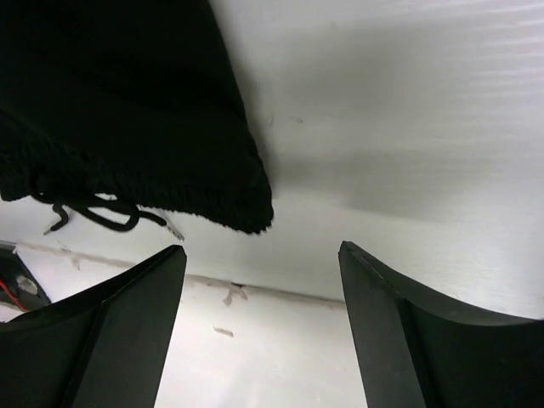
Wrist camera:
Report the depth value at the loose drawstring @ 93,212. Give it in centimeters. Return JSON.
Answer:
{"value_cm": 24.4}
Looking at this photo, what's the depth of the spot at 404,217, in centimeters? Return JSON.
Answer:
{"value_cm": 16.2}
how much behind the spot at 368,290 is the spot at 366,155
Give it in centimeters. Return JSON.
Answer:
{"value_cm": 4.9}
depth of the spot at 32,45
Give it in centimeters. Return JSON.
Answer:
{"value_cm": 16.1}
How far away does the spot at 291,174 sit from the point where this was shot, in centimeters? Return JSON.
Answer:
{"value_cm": 17.3}
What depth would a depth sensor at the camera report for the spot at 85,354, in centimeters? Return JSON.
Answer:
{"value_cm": 7.1}
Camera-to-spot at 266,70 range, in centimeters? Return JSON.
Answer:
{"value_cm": 14.9}
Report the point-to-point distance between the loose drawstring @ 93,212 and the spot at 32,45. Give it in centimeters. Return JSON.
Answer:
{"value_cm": 11.8}
